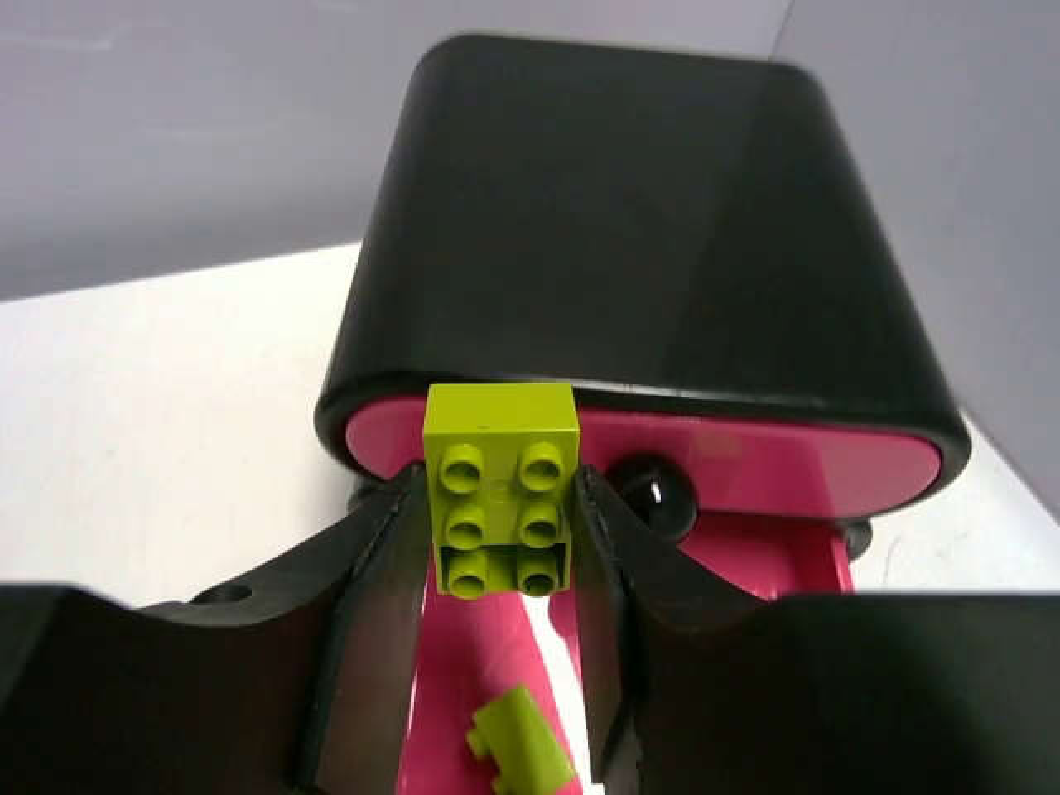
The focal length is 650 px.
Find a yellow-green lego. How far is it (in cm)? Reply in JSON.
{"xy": [502, 481], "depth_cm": 13.7}
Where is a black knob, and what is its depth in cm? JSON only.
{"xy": [651, 497], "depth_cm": 18.1}
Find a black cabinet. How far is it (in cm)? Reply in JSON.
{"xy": [613, 216], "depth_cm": 21.5}
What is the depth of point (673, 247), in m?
0.21
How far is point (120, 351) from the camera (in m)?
0.39
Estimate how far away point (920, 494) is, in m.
0.21
